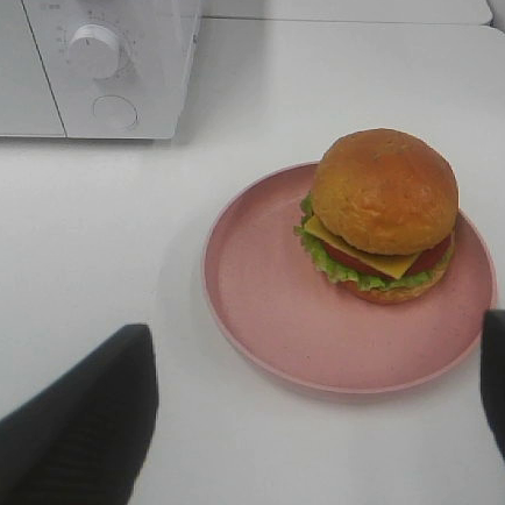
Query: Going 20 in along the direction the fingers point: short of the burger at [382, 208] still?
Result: No.
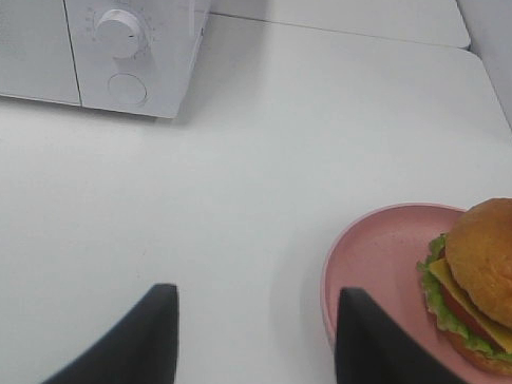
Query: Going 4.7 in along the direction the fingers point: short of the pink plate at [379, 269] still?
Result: Yes.
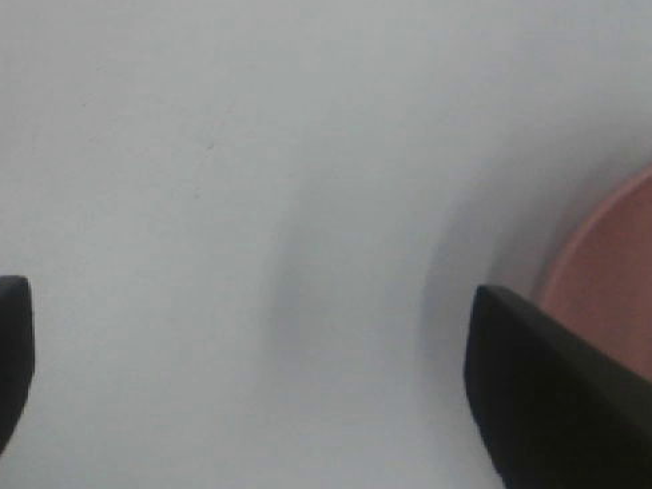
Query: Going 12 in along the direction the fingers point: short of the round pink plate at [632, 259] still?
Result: No.
